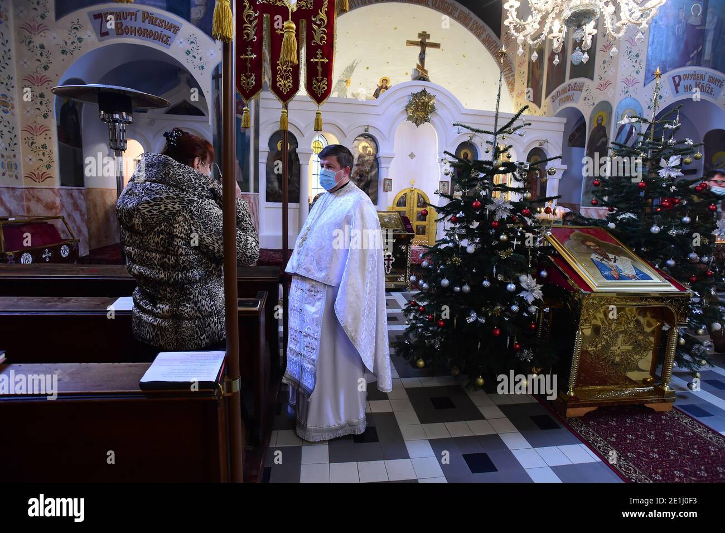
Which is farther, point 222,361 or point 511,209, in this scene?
point 511,209

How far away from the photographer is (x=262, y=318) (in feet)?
9.55

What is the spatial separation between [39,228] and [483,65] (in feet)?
46.7

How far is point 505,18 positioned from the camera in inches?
578

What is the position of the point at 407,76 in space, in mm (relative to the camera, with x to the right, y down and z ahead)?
(1542, -6512, 14383)

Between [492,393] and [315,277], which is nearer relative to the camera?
[315,277]

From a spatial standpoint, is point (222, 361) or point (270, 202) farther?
point (270, 202)

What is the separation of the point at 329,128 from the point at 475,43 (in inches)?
284

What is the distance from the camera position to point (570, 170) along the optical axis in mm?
12891

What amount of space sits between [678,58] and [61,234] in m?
13.6

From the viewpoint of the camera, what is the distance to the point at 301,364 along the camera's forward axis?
2928 millimetres

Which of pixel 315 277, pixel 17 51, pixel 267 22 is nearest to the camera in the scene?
pixel 315 277

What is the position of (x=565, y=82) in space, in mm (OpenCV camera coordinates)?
(6062, -5486, 12523)

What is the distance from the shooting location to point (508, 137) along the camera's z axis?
11.9m

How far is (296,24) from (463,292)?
8.94 ft

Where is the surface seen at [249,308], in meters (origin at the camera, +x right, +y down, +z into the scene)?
(-0.71, 0.26, 2.65)

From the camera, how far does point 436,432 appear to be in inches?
126

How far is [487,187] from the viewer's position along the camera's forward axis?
355 cm

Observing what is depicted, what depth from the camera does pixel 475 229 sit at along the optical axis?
3.66 meters

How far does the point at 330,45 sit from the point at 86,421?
10.8ft

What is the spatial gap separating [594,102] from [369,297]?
37.6 ft

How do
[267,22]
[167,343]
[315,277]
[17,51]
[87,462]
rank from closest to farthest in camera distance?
[87,462], [167,343], [315,277], [267,22], [17,51]

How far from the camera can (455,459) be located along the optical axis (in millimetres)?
2855
